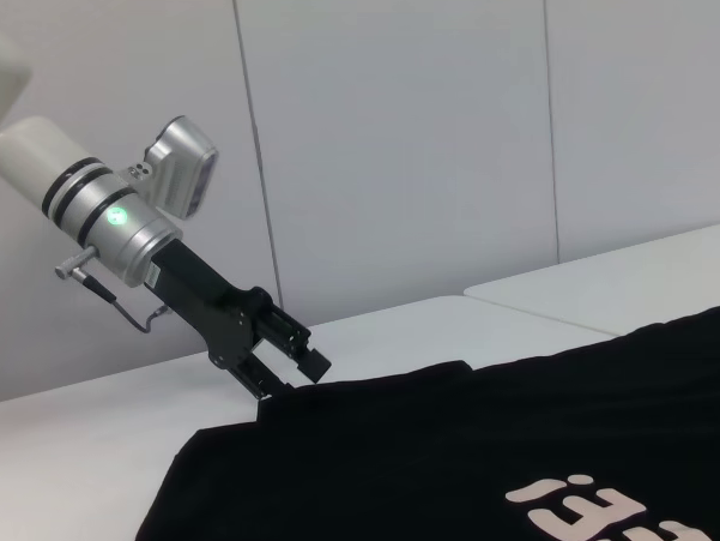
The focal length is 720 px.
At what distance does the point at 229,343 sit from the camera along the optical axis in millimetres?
554

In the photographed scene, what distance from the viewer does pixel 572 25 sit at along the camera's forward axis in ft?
3.094

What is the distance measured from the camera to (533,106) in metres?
0.943

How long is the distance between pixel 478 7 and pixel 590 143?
0.241 metres

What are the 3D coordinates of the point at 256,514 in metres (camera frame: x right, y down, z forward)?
(-0.058, 0.136, 0.407)

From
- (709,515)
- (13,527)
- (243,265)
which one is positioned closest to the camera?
(709,515)

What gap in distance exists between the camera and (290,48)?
81.7 cm

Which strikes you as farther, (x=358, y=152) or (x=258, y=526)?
(x=358, y=152)

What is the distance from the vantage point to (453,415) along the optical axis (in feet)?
1.666

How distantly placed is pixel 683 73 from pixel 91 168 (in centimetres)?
82.5

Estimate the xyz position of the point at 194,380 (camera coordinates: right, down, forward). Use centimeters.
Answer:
(-15.1, 10.1, 66.5)

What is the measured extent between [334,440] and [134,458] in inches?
5.63

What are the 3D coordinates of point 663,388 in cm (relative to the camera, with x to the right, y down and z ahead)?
(21.5, 8.3, 51.6)

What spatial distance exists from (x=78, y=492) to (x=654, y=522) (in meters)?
0.343

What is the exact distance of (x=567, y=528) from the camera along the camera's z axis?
0.361 m

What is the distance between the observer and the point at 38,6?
719mm

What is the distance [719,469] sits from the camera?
0.396m

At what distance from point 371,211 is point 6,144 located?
0.444 metres

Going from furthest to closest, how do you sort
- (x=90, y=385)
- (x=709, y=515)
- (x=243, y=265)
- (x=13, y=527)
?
(x=243, y=265)
(x=90, y=385)
(x=13, y=527)
(x=709, y=515)

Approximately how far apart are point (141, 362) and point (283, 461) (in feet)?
1.271

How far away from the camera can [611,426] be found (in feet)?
1.523

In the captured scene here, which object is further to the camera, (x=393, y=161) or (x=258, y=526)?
(x=393, y=161)
